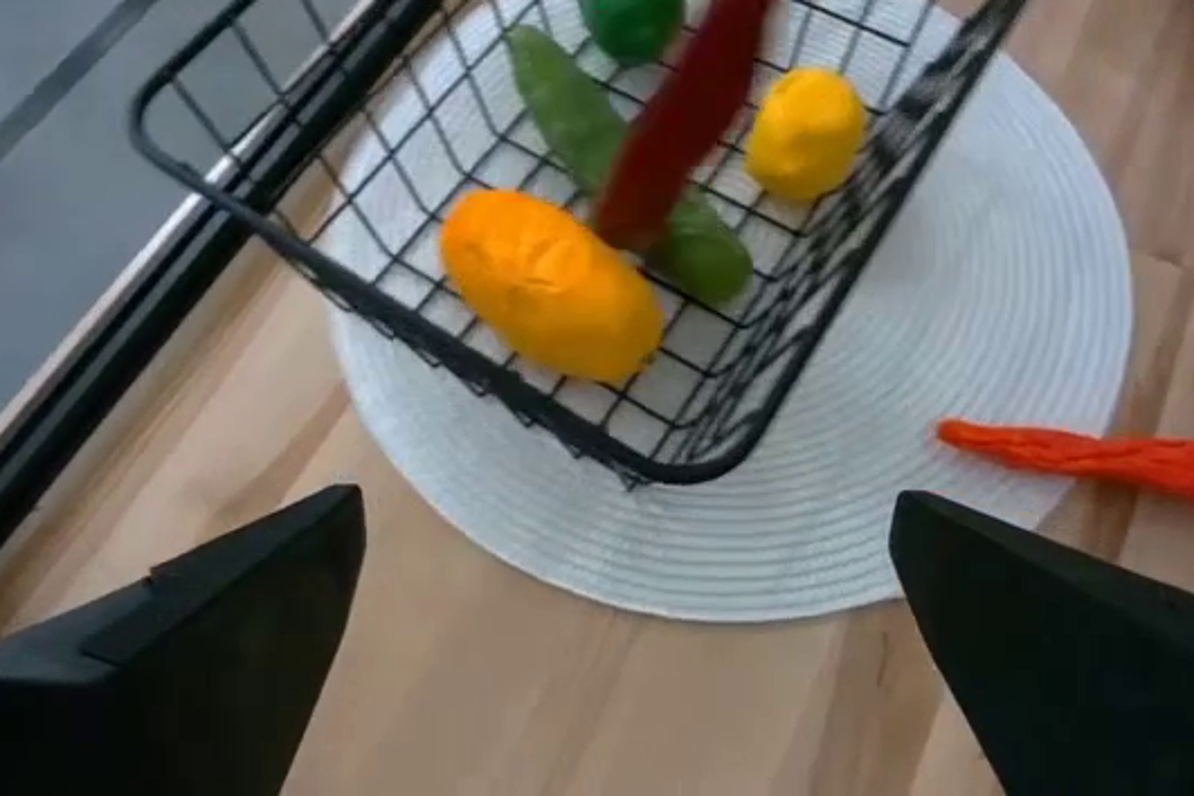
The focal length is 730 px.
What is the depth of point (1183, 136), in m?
0.35
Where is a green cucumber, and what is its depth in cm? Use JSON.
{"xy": [570, 111], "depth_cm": 33.1}
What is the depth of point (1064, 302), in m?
0.32
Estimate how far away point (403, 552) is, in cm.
29.5
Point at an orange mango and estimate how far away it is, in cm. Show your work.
Location: (554, 284)
Edge pixels: (450, 213), (648, 361)
Size in the image = √((648 - 450)² + (361 - 213)²) = 247 px
Physical size ≈ 10.0 cm
Depth = focal length × physical size / size in the image = 730 × 10.0 / 247 = 29.6 cm
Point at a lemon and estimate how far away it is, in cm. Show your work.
Location: (806, 129)
Edge pixels: (780, 199), (834, 71)
Size in the image = √((834 - 780)² + (199 - 71)²) = 139 px
Physical size ≈ 5.9 cm
Depth = focal length × physical size / size in the image = 730 × 5.9 / 139 = 31.0 cm
